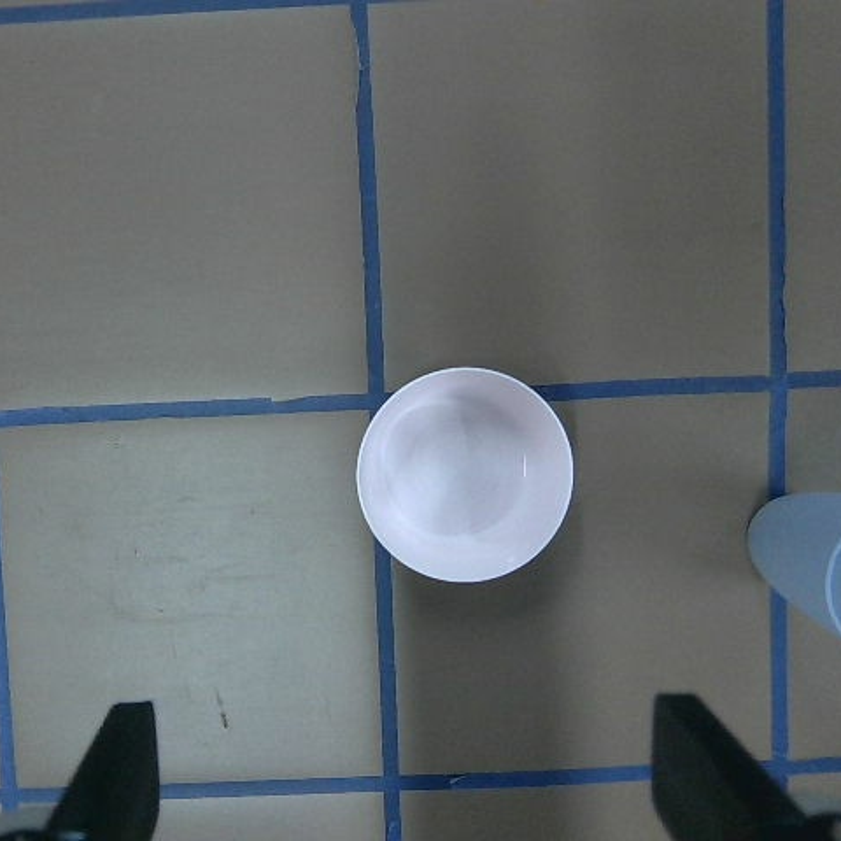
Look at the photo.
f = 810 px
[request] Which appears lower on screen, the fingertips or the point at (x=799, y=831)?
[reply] The point at (x=799, y=831)
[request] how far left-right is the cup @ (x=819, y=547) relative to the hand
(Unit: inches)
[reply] Right 8.9 in
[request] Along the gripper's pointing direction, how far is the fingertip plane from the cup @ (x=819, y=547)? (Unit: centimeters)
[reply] About 23.7 cm
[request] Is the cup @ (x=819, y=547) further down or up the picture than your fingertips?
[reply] Up
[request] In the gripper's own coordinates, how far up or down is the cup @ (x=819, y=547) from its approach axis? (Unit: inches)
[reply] Down 1.2 in
